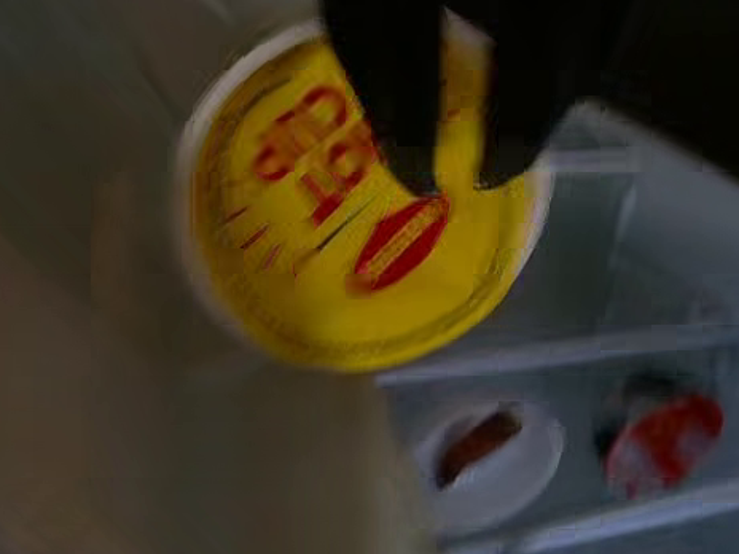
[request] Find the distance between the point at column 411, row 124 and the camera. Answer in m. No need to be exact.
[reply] Close to 0.08 m.
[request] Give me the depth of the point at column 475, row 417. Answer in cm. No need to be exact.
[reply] I'd estimate 57 cm.
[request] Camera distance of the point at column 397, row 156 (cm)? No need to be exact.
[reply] Somewhere near 9 cm.
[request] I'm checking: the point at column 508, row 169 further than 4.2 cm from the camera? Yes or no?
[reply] Yes.
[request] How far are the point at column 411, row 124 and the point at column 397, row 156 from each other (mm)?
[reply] My estimate is 8 mm.
